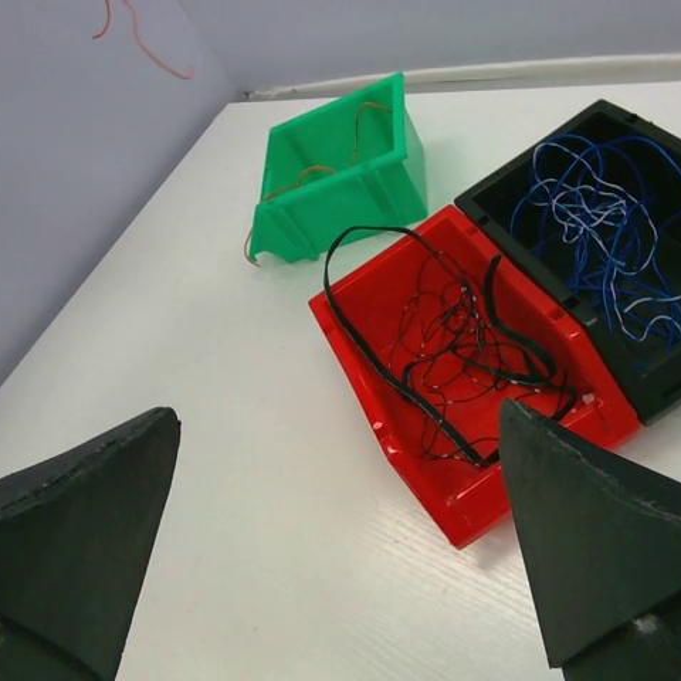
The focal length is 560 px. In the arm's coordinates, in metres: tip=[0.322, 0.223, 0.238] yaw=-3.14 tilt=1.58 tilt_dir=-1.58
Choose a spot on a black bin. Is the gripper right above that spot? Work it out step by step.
Black bin: at (657, 375)
Going straight down, the gripper lands at: (524, 617)
Offset right in the picture ≈ 0.100 m
Offset up in the picture ≈ 0.092 m
Picture right, in the arm's axes = (cos(yaw), sin(yaw)) = (cos(-3.14), sin(-3.14)) = (-1.000, -0.002)
Picture up, in the arm's axes = (-sin(yaw), cos(yaw)) = (0.002, -1.000)
Move = offset right × picture right + offset up × picture up = 0.100 × (-1.000, -0.002) + 0.092 × (0.002, -1.000) = (-0.100, -0.092) m
Goal = tip + move = (0.322, 0.223) + (-0.100, -0.092) = (0.222, 0.131) m
Length of the move = √((-0.100)² + (-0.092)²) = 0.136 m
Lined up (within 0.02 m)? 0.136 ≥ 0.02, so no
